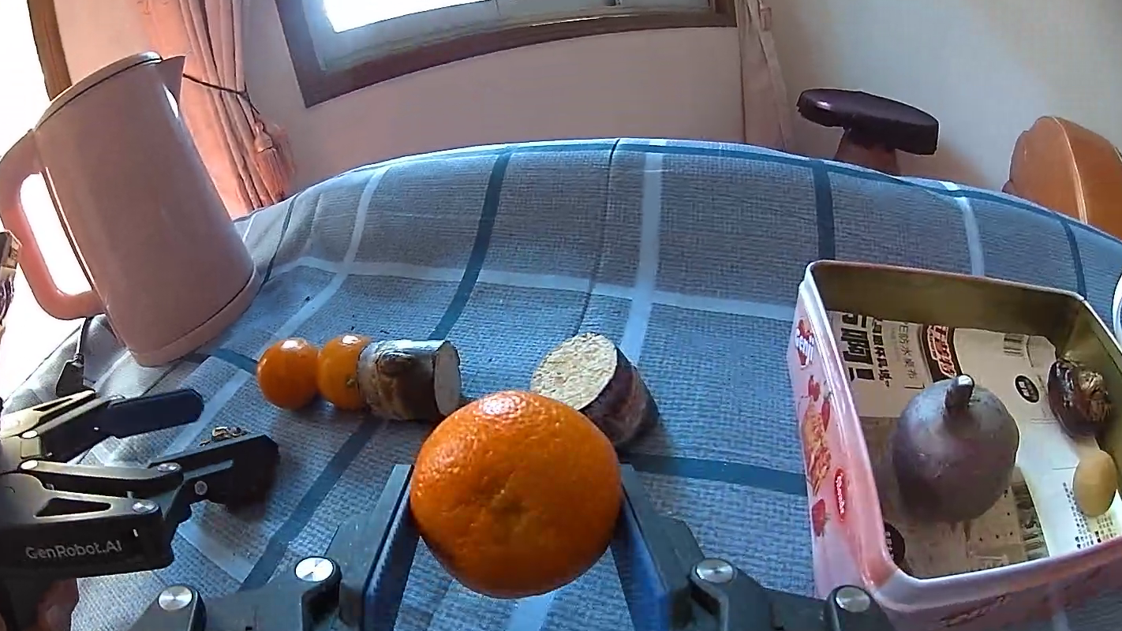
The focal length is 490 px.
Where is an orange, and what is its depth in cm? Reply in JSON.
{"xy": [514, 483], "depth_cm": 9.1}
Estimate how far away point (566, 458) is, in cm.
9.4
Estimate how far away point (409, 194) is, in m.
0.334
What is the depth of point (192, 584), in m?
0.155
